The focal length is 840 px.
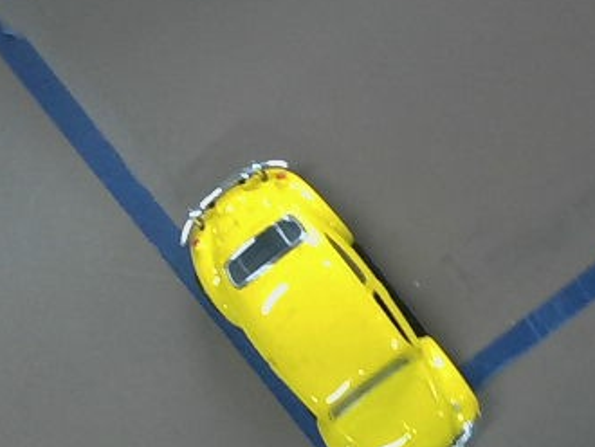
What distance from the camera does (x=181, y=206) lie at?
275mm

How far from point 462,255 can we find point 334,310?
0.057m

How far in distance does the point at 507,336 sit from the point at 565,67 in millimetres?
89

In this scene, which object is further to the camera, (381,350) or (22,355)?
(22,355)

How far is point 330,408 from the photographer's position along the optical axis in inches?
9.72

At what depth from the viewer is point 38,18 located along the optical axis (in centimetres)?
27.3

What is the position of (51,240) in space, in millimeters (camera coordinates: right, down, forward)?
(-80, 6, 276)

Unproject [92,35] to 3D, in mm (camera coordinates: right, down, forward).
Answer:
(-64, -59, 272)

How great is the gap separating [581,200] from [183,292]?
0.439 feet

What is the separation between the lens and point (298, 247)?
9.56 inches

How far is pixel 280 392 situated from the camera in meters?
0.277

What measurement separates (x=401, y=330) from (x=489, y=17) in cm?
10.4

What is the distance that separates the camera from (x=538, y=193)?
0.892 ft

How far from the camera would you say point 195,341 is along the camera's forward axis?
0.910 feet

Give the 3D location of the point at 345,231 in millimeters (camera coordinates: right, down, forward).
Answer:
(15, 3, 261)

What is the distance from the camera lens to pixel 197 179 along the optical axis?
27.5 cm

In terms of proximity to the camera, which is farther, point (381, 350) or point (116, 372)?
point (116, 372)

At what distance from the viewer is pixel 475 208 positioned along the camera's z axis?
0.273 meters

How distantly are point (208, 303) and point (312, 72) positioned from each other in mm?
82

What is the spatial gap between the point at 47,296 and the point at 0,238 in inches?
0.93
